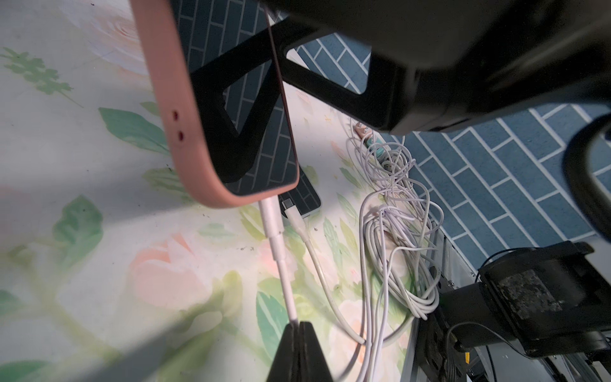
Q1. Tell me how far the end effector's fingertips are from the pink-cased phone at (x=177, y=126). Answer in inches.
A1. 3.4 inches.

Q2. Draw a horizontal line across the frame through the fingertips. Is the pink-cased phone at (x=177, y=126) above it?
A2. Yes.

